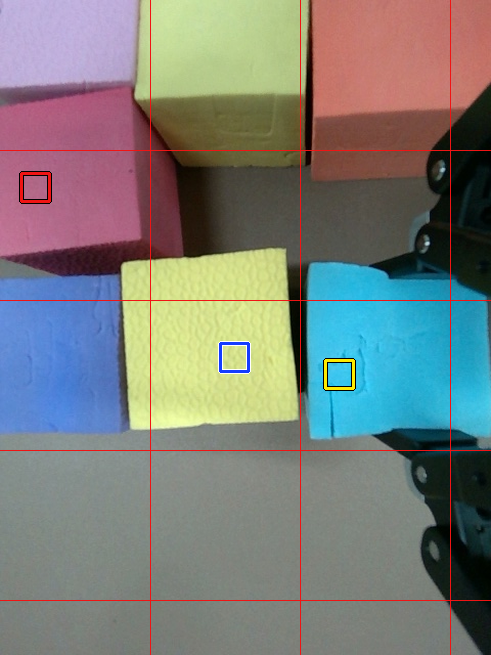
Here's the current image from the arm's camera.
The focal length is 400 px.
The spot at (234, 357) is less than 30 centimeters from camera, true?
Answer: Yes.
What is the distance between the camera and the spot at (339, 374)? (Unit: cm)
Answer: 13.4 centimeters.
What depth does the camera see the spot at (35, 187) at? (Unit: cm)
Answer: 15.0 centimeters.
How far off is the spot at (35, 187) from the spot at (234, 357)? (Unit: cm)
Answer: 10.1 centimeters.
